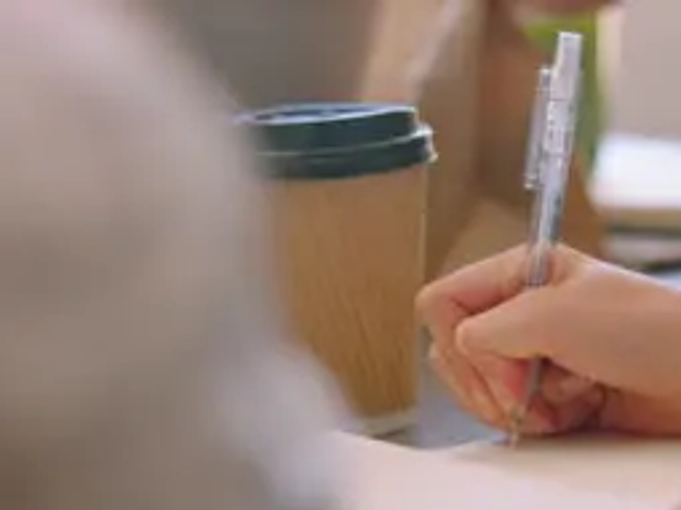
(1) Held next to each other, which is bigger, the pen seen at column 546, row 182 or the disposable coffee cup seen at column 353, row 244?
Solution: the pen
(2) the depth at the pen seen at column 546, row 182?
Solution: 1.33 metres
(3) Estimate how far the disposable coffee cup seen at column 353, row 244 lies from the pen seen at column 546, row 182 in the physical scene.
Solution: 0.07 metres
